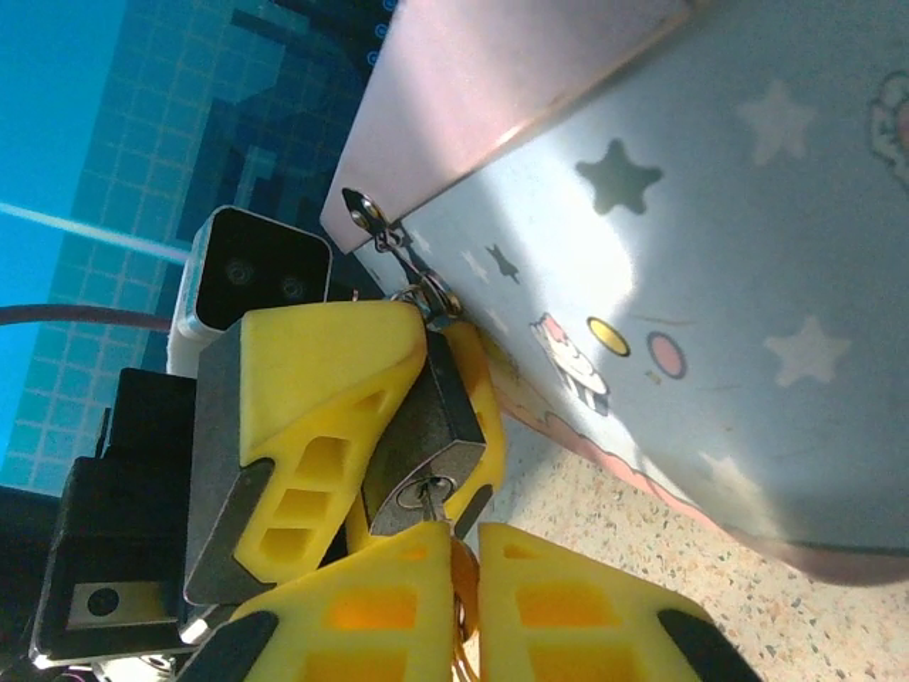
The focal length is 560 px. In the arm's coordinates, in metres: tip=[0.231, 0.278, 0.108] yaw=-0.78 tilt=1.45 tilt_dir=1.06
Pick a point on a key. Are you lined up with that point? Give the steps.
Key: pixel (431, 503)
Spot straight below the gripper: (886, 636)
Offset right in the image: about -0.007 m
Offset up in the image: about 0.013 m
Image right, in the arm's axes = (cos(yaw), sin(yaw)) = (cos(-0.78), sin(-0.78)) = (0.711, -0.703)
Image up, in the arm's axes = (-sin(yaw), cos(yaw)) = (0.703, 0.711)
Move = offset right * image right + offset up * image up = -0.007 * (0.711, -0.703) + 0.013 * (0.703, 0.711) = (0.004, 0.014) m
Target = tip + move = (0.231, 0.278) + (0.004, 0.014) = (0.235, 0.292) m
Distance to move = sqrt(0.004^2 + 0.014^2) = 0.015 m
Lined up (within 0.02 m)? 0.015 < 0.02, so yes
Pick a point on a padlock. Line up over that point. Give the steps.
Padlock: pixel (425, 418)
Spot straight below the gripper: (886, 636)
Offset right in the image: about 0.007 m (measured parallel to the ground, though from here the point appears left of the landing spot)
Offset up in the image: about 0.020 m
Image right, in the arm's axes = (cos(yaw), sin(yaw)) = (cos(-0.78), sin(-0.78)) = (0.711, -0.703)
Image up, in the arm's axes = (-sin(yaw), cos(yaw)) = (0.703, 0.711)
Move = offset right * image right + offset up * image up = 0.007 * (0.711, -0.703) + 0.020 * (0.703, 0.711) = (0.019, 0.009) m
Target = tip + move = (0.231, 0.278) + (0.019, 0.009) = (0.250, 0.287) m
Distance to move = sqrt(0.019^2 + 0.009^2) = 0.021 m
Lined up already (within 0.02 m)? 0.021 >= 0.02, so no
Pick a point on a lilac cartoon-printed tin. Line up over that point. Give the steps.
Lilac cartoon-printed tin: pixel (682, 256)
Spot straight below the gripper: (886, 636)
Offset right in the image: about 0.062 m (measured parallel to the ground, though from here the point appears left of the landing spot)
Offset up in the image: about 0.000 m
Image right, in the arm's axes = (cos(yaw), sin(yaw)) = (cos(-0.78), sin(-0.78)) = (0.711, -0.703)
Image up, in the arm's axes = (-sin(yaw), cos(yaw)) = (0.703, 0.711)
Move = offset right * image right + offset up * image up = 0.062 * (0.711, -0.703) + 0.000 * (0.703, 0.711) = (0.044, -0.044) m
Target = tip + move = (0.231, 0.278) + (0.044, -0.044) = (0.275, 0.234) m
Distance to move = sqrt(0.044^2 + (-0.044)^2) = 0.062 m
Lined up already (within 0.02 m)? 0.062 >= 0.02, so no
